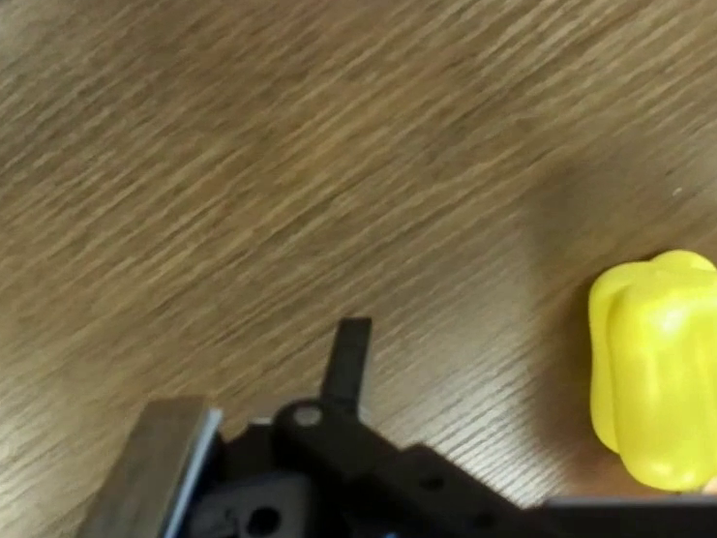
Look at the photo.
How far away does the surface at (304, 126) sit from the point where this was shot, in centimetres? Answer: 18.3
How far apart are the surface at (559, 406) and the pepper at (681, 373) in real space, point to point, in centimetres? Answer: 4.7
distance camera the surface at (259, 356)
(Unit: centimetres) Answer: 20.8
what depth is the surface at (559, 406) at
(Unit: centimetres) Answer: 22.9
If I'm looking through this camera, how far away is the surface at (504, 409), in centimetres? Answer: 22.7
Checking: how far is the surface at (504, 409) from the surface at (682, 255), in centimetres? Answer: 7.4
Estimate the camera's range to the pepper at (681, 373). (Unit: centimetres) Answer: 19.2
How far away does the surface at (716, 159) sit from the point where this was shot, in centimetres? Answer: 19.8
